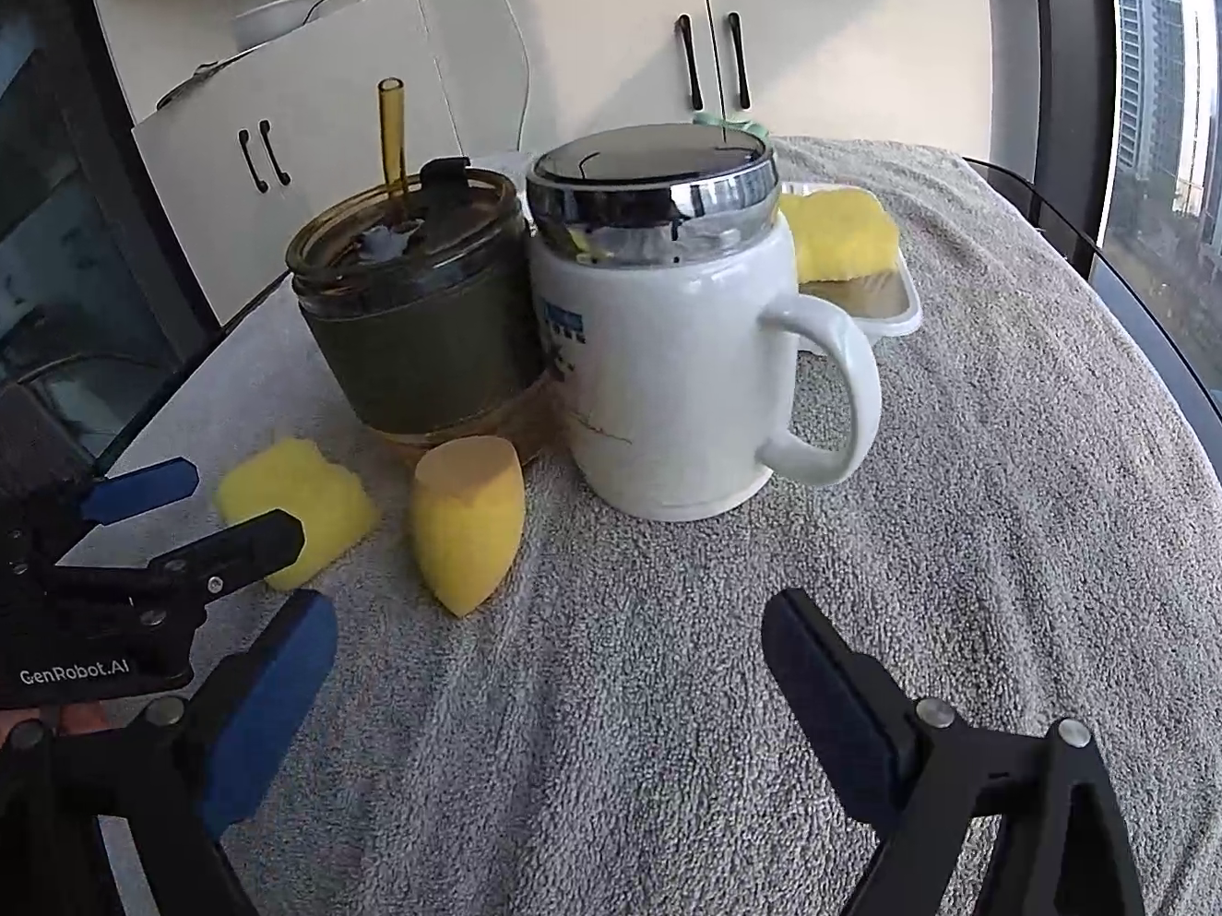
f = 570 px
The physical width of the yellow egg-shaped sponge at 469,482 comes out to 3.6 cm.
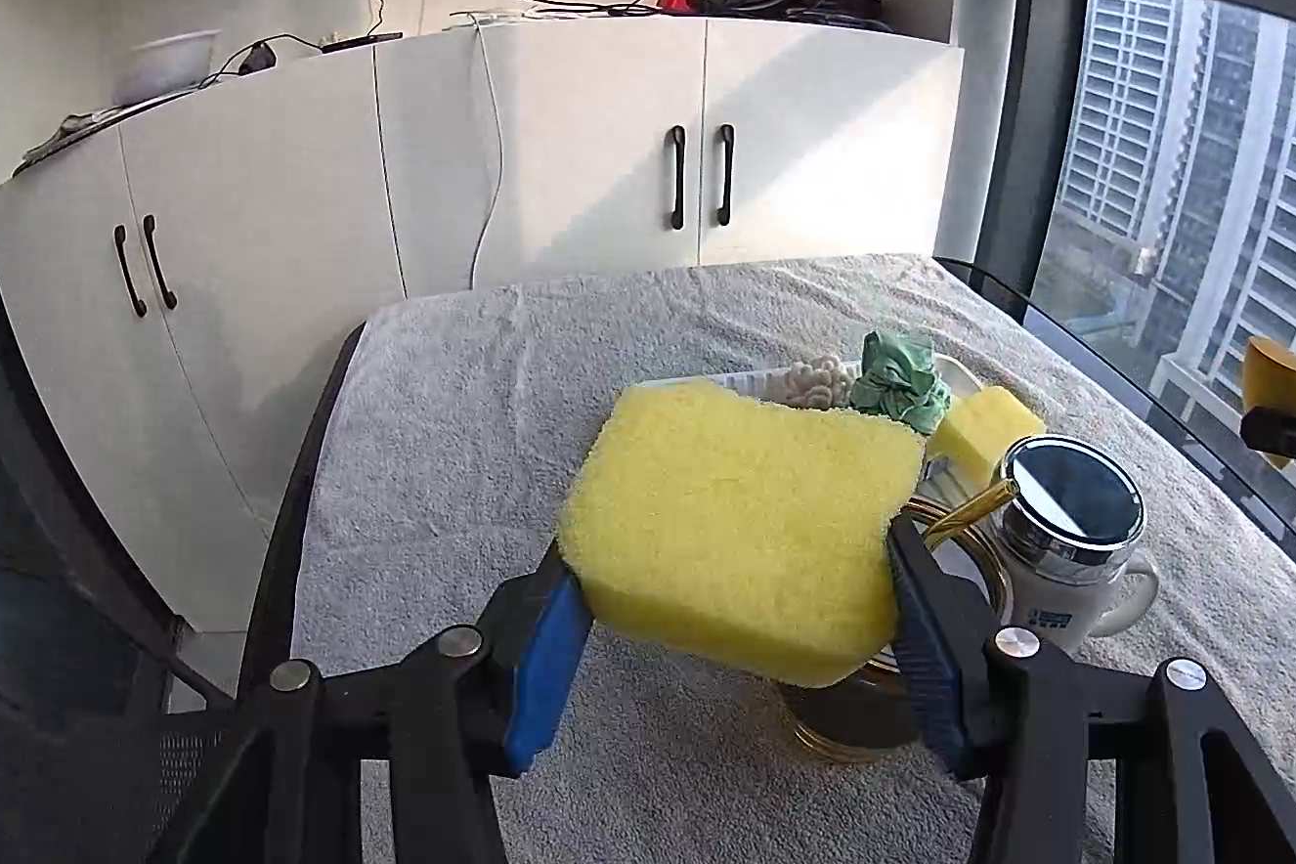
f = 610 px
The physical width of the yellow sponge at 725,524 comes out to 5.8 cm.
